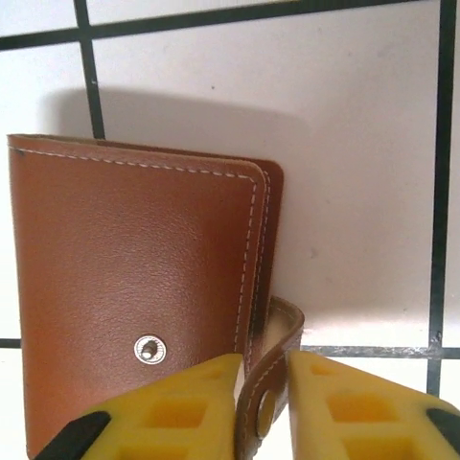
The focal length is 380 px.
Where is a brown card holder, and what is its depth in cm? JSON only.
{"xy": [146, 243], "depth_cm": 9.8}
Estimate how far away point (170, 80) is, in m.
0.109
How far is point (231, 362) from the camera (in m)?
0.083
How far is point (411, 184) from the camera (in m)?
0.105
